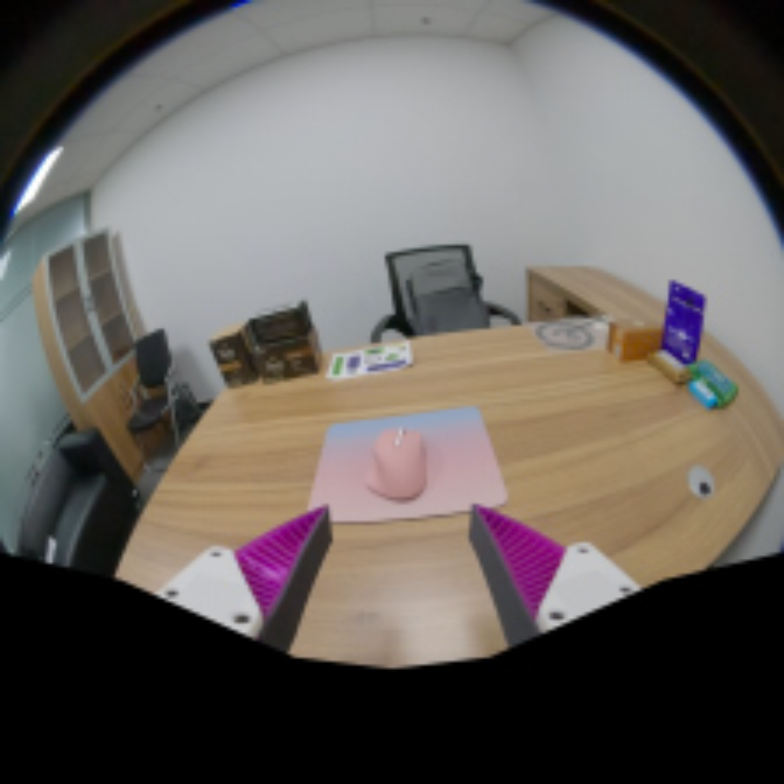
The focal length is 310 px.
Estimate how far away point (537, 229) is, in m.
1.57
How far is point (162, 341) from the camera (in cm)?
167.7
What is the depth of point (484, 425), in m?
0.47
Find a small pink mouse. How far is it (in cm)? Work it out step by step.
Position in the image: (397, 470)
Edges: (372, 463), (425, 463)
Span in the image = 425 − 372 = 53 px
Physical span ≈ 6.9 cm
Depth = focal length × physical span ÷ span in the image = 310 × 6.9 ÷ 53 = 40.4 cm
